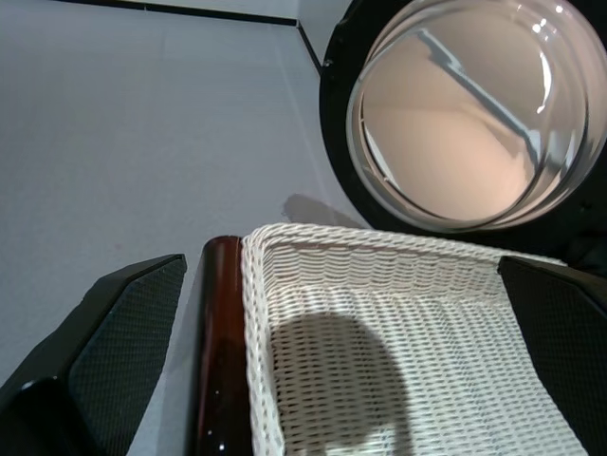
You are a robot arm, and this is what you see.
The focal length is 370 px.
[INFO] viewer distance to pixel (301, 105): 1.22 m.
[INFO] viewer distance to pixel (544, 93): 0.36 m.
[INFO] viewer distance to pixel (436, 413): 0.31 m.
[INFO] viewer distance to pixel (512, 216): 0.42 m.
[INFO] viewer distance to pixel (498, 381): 0.35 m.
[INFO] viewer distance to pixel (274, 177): 0.96 m.
